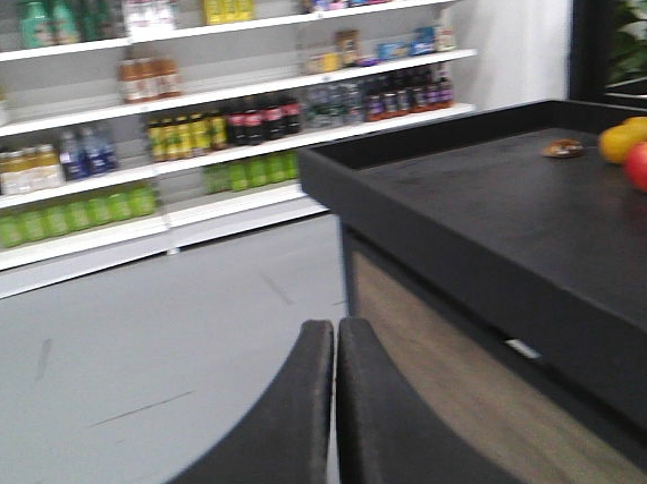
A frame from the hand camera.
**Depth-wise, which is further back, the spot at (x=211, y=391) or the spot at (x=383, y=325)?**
The spot at (x=211, y=391)

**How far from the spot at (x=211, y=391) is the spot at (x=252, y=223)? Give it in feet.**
4.2 feet

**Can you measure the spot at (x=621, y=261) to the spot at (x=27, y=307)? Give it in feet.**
7.6 feet

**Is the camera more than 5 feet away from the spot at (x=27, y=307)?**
Yes

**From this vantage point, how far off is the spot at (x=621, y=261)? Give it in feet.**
2.4 feet

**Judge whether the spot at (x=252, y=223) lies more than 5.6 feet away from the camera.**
Yes

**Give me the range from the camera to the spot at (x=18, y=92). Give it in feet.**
8.6 feet

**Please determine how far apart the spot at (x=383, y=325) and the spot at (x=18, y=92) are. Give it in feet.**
7.5 feet

